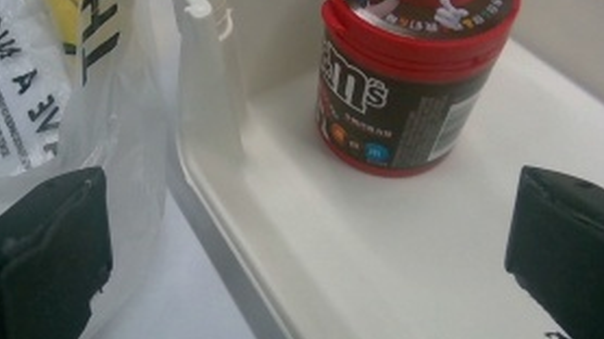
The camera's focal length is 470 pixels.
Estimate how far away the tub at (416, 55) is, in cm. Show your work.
Actual span: about 6.0 cm
Edge pixels: (321, 19), (483, 84)
Span in the image = sqrt((483 - 321)^2 + (84 - 19)^2) = 175 px
Distance from the camera = focal length * actual span / span in the image = 470 * 6.0 / 175 = 16.1 cm
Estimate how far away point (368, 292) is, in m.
0.17
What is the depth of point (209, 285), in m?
0.18
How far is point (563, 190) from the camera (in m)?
0.08
